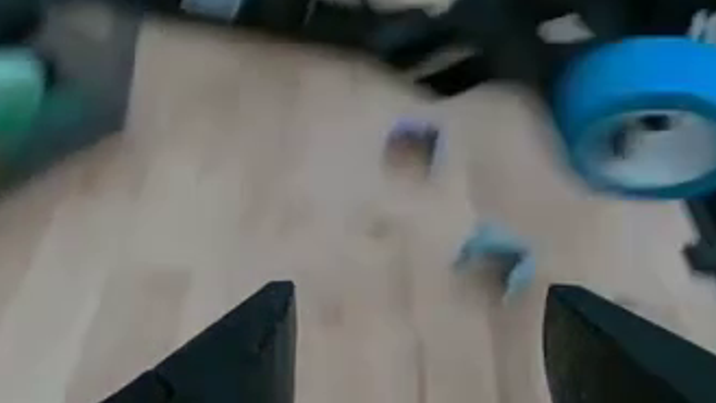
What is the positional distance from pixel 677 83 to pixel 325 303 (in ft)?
0.85

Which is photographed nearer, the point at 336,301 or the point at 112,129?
the point at 336,301

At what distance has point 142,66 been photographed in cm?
57.2

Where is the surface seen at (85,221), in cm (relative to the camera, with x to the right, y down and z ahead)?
(-17.2, 1.2, 44.3)

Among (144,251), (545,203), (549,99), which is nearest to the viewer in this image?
(549,99)

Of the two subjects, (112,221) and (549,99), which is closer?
(549,99)

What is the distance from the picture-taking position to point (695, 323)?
1.589ft

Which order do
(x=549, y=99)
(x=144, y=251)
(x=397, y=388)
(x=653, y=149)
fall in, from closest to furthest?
(x=653, y=149) → (x=549, y=99) → (x=397, y=388) → (x=144, y=251)

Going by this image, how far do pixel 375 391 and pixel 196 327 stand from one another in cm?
10.7

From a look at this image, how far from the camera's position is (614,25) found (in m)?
0.27

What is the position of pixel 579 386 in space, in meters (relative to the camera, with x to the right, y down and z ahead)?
(0.029, 0.024, 0.093)

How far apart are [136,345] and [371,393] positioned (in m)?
0.13

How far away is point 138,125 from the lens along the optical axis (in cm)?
51.9

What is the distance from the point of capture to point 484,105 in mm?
632

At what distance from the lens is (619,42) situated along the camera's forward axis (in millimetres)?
258

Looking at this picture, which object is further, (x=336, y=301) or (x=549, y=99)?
(x=336, y=301)

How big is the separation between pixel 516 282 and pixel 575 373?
37.8 centimetres

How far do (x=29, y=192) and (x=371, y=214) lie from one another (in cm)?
22.7

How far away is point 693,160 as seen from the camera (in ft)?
0.80

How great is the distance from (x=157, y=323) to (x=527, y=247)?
0.26 meters

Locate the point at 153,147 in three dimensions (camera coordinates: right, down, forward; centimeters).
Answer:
(-14.7, -3.9, 50.4)

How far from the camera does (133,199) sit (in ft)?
1.53

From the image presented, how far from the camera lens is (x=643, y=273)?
51.1 centimetres
